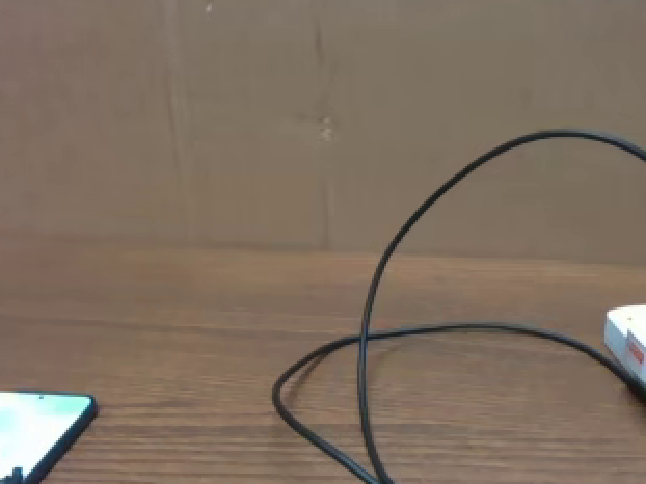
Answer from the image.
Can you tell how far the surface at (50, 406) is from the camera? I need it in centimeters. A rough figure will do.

43cm

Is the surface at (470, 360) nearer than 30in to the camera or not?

yep

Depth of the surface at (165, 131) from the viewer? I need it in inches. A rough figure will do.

26in

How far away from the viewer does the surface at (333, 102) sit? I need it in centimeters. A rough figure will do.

60cm

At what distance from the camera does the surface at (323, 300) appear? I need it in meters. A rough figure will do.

0.56m

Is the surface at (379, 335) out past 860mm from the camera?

nope

